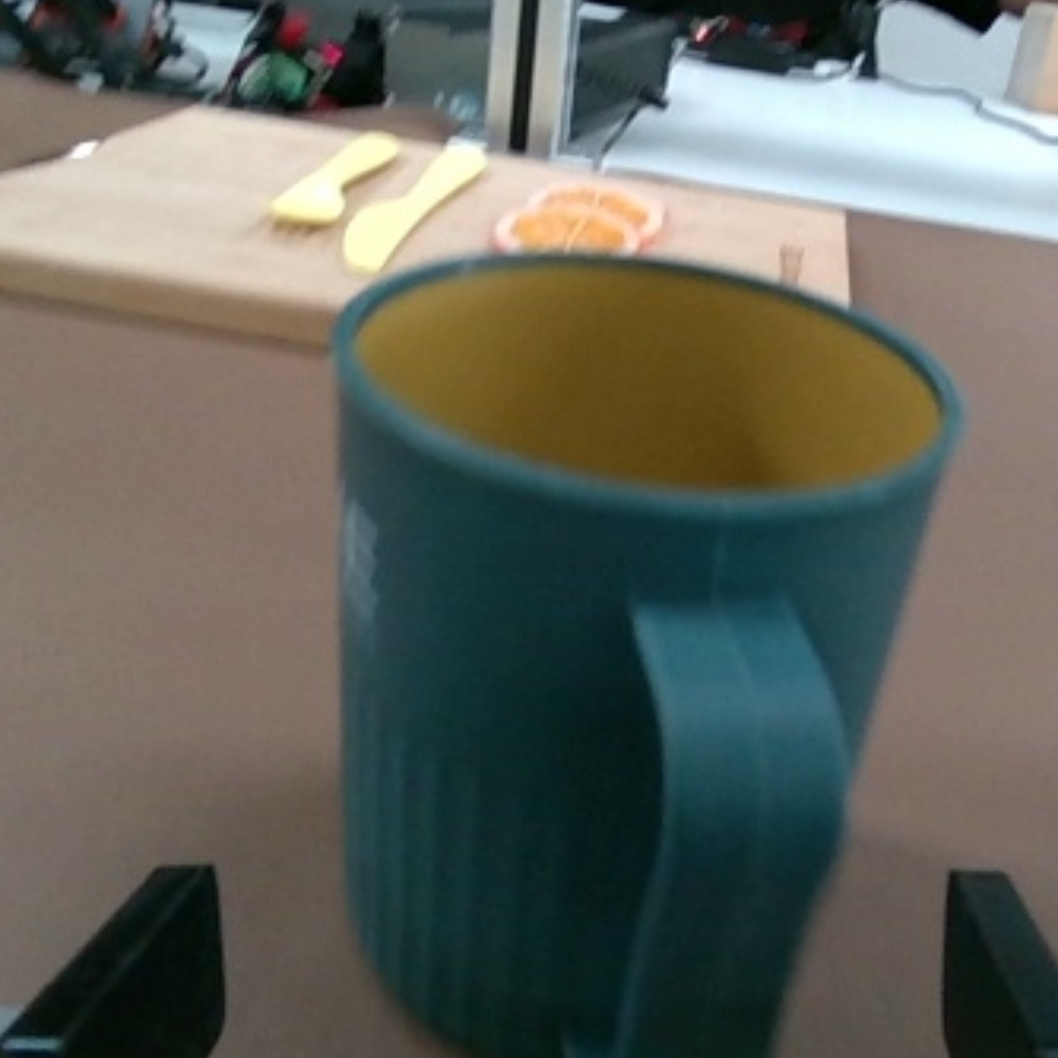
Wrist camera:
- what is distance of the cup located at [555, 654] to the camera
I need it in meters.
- Roughly 0.135m.
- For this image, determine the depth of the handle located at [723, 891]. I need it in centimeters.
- About 12.4cm from the camera.
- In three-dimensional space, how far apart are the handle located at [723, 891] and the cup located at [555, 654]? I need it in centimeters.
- Roughly 3.1cm in a straight line.
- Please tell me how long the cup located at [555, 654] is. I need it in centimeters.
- It's 12.0cm long.
